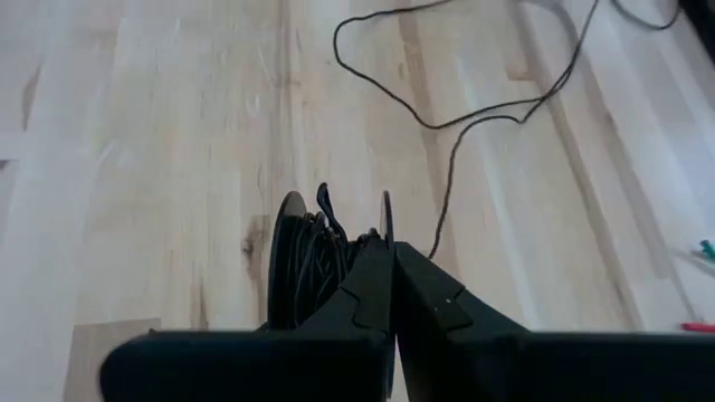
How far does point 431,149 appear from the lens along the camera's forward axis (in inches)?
10.56

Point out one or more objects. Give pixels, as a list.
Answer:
- cord (304, 262)
- strand (436, 126)

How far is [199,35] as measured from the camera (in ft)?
0.900

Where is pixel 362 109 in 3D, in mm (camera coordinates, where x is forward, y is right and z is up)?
(272, 5, 67)

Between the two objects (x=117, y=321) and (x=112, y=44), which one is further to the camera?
(x=112, y=44)

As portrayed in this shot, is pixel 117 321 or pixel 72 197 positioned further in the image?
pixel 72 197

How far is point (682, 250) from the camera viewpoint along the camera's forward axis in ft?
0.880

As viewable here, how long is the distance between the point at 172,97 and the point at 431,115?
19.0 centimetres

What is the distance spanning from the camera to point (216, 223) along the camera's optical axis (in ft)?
0.738

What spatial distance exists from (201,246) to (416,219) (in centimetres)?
13.8

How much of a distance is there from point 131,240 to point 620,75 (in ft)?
1.371

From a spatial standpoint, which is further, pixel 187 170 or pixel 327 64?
pixel 327 64

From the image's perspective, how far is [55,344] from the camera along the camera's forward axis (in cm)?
18.9

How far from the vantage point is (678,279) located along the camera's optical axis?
10.21 inches

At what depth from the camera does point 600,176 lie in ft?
0.927

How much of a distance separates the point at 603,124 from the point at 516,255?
15.3cm

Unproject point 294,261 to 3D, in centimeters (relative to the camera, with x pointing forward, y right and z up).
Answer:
(11.8, -2.0, -2.1)

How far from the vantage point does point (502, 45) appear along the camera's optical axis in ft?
1.046
